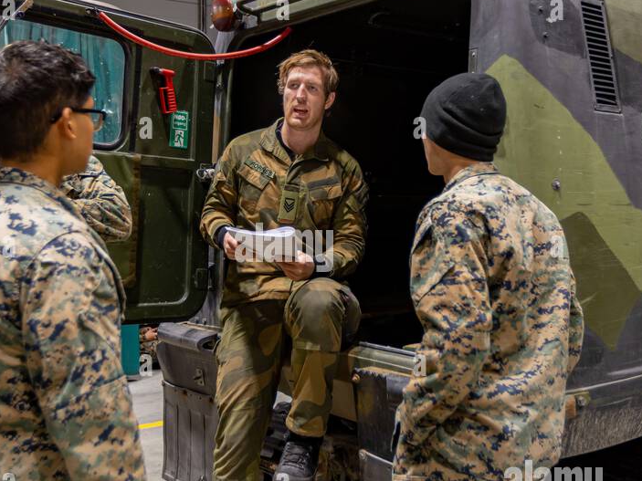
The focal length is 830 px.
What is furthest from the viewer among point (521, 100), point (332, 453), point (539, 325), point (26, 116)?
point (332, 453)

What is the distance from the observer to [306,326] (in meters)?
3.25

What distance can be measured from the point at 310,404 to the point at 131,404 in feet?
5.14

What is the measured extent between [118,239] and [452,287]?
1.71 m

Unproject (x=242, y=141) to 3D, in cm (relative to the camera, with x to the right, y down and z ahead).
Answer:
(-36, -45, 381)

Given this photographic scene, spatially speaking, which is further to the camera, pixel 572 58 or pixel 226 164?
pixel 226 164

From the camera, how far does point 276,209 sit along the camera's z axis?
3.72 m

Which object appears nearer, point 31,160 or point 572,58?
point 31,160

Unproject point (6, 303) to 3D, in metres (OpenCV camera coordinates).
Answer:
(-0.67, 0.13, 1.75)

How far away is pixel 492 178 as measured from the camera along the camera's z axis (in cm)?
254

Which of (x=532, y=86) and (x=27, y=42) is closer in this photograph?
(x=27, y=42)

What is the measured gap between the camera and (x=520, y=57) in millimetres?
2965

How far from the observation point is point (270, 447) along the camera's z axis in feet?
13.5

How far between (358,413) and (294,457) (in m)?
0.33

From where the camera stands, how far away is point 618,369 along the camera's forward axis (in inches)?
124

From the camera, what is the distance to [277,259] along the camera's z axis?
11.1ft

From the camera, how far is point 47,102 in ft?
6.30

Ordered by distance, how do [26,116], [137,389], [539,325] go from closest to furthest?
[26,116] < [539,325] < [137,389]

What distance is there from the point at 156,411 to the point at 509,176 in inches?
227

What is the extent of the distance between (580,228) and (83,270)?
6.25ft

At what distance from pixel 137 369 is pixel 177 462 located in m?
5.20

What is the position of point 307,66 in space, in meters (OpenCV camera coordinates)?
(-0.06, -0.74, 3.61)

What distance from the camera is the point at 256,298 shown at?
139 inches
